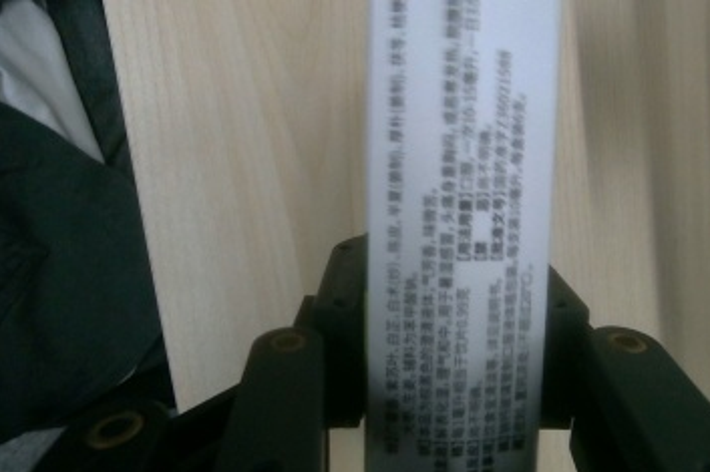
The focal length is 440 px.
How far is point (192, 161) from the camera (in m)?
0.153
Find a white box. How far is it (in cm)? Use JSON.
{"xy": [457, 201], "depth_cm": 6.5}
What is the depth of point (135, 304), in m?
0.247
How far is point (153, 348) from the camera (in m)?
0.265
